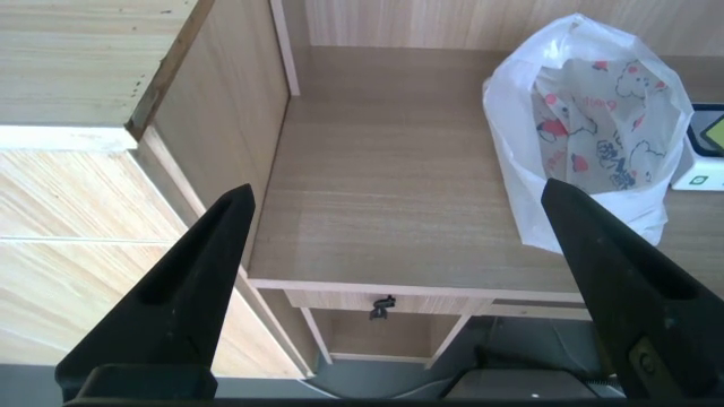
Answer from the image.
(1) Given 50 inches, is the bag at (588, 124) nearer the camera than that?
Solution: yes
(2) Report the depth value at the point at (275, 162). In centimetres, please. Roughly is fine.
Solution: 53 centimetres
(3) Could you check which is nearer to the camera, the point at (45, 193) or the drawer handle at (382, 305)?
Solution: the point at (45, 193)
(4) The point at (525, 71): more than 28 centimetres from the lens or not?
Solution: yes
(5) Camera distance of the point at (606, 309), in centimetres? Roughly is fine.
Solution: 10 centimetres
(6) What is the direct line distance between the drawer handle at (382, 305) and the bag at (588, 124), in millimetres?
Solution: 402 millimetres
